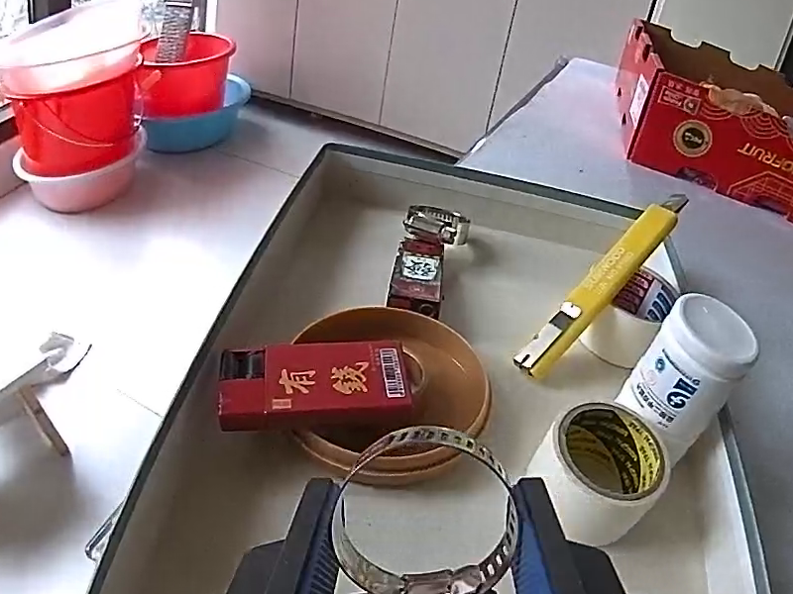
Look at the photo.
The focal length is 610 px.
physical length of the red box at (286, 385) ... 6.8 cm.
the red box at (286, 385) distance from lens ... 20.8 cm.
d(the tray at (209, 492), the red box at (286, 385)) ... 4.7 cm.
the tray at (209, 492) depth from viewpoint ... 19.9 cm.
